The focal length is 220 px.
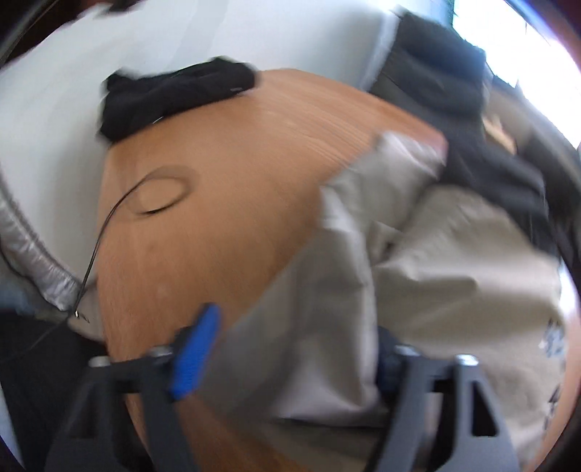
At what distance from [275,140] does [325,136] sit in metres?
0.07

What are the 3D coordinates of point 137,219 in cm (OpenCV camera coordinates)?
(-15.6, -3.1, 20.3)

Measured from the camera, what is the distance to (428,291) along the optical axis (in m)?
0.10

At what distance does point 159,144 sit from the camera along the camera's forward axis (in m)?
0.29

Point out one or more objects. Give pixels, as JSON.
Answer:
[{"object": "thin black cable", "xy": [109, 217]}, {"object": "jacket", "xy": [435, 272]}]

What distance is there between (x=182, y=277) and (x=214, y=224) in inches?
2.27

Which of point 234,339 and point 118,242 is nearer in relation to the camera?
point 234,339

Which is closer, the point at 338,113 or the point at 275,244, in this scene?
the point at 275,244

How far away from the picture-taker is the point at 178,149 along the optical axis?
0.28 m

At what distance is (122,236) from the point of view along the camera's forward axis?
191 mm

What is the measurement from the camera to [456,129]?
0.69m

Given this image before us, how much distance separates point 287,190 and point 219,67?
1.175ft

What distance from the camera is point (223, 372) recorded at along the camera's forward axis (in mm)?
127

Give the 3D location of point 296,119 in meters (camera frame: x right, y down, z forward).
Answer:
(0.023, -0.210, 0.324)

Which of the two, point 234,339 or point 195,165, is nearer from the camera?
point 234,339

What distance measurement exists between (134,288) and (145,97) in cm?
39.8

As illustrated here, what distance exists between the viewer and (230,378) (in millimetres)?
124

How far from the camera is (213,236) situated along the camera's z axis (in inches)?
7.45
